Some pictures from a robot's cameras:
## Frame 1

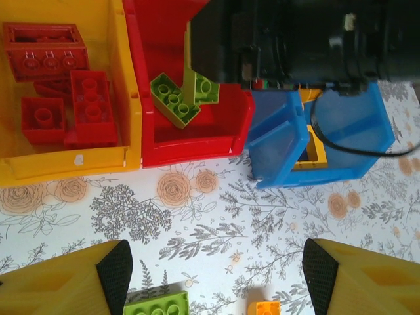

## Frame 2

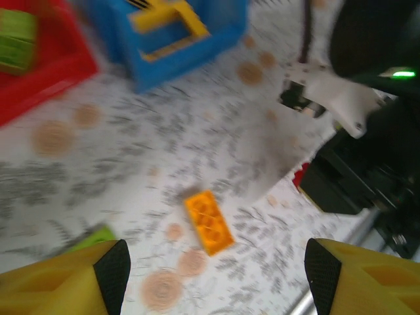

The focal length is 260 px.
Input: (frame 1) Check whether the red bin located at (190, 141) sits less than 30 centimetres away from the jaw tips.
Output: Yes
